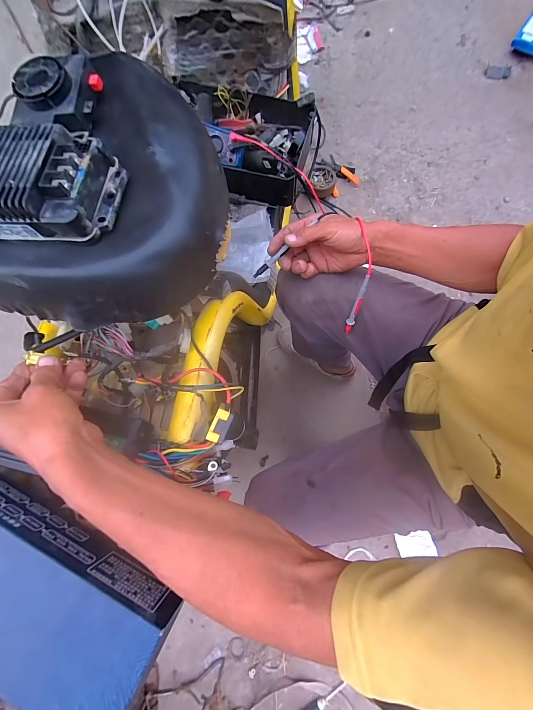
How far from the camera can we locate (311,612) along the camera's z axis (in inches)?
9.16

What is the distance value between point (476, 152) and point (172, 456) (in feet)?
4.47

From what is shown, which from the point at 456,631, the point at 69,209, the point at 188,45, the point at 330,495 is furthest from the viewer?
the point at 188,45

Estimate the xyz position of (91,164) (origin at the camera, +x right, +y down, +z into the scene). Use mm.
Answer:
(-143, -159, 260)

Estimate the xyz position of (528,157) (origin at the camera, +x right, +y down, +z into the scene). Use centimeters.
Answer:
(92.7, -69.6, 97.8)

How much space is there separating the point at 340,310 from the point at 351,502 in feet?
0.97

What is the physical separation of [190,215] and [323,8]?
1602 mm

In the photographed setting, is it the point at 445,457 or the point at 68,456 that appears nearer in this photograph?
the point at 68,456

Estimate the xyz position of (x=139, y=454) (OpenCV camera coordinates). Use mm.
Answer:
(-145, 117, 360)

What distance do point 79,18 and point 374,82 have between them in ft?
3.46

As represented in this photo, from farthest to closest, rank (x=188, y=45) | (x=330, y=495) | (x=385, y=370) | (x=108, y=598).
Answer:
(x=188, y=45) > (x=385, y=370) > (x=330, y=495) > (x=108, y=598)

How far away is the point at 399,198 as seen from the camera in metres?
1.01

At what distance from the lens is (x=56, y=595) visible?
27.4cm

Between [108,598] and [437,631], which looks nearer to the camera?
[437,631]

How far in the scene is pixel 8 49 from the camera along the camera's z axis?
1.10m

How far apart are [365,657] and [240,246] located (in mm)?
633

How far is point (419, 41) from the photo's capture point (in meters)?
1.12

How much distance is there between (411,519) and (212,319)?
42.8cm

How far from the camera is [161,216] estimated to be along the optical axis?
284 millimetres

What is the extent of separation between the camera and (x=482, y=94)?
1039mm

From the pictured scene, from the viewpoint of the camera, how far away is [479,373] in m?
0.29

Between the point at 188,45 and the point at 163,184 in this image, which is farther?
the point at 188,45

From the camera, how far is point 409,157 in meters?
1.04
